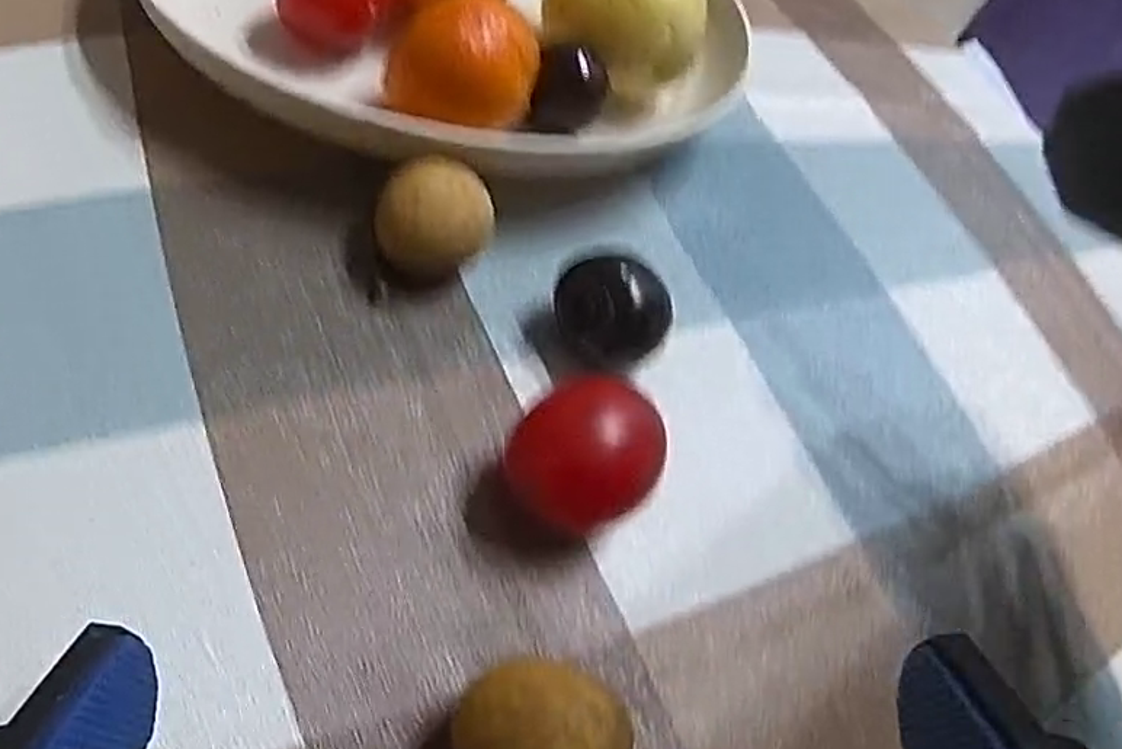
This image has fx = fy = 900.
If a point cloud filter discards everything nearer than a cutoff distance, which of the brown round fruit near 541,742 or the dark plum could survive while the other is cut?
the dark plum
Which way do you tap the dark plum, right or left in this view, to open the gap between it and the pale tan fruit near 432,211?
right
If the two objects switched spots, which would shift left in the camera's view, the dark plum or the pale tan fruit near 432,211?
the dark plum
